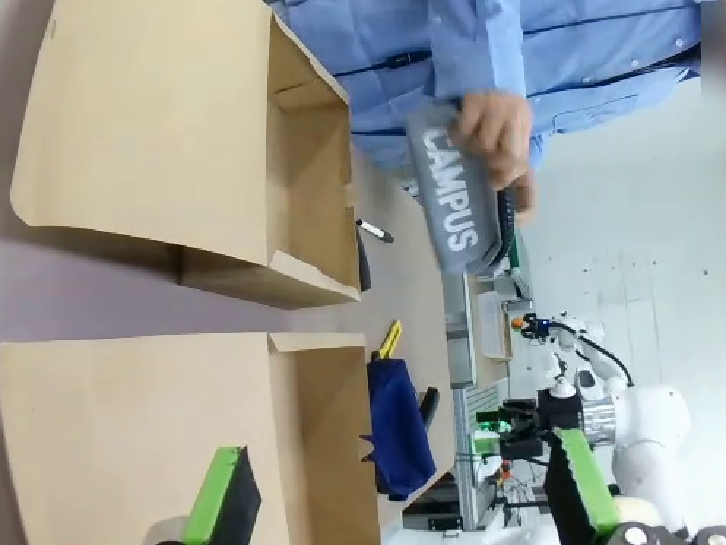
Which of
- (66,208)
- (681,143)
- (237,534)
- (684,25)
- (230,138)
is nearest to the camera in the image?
(237,534)

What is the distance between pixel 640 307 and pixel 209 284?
3.233 metres

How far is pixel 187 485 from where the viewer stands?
0.956 ft

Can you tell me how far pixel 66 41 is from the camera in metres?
0.266

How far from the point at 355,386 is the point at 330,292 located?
0.397 feet

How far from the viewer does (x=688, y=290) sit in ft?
9.653

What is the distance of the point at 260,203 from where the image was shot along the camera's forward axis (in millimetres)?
387

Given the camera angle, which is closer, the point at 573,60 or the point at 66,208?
the point at 66,208

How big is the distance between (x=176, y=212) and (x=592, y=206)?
3341 mm

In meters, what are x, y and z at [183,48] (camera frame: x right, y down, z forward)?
(-0.127, -0.158, 0.338)

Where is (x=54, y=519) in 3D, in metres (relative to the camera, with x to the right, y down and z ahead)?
(-0.158, 0.121, 0.215)

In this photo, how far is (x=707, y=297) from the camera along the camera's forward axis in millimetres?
2890

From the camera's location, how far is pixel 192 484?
0.966 ft

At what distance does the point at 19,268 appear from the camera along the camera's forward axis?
10.80 inches

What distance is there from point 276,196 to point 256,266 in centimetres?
20.5

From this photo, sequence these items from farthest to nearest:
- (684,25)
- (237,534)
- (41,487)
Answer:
(684,25) → (41,487) → (237,534)

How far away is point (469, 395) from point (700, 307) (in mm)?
1849

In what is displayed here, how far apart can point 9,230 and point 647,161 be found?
3631mm

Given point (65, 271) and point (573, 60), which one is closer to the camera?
point (65, 271)

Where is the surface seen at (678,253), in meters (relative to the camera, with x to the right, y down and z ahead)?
(2.021, -0.148, 2.993)

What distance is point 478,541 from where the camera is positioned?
0.957 metres

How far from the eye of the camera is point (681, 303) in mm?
2948

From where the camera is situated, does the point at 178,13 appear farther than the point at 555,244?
No
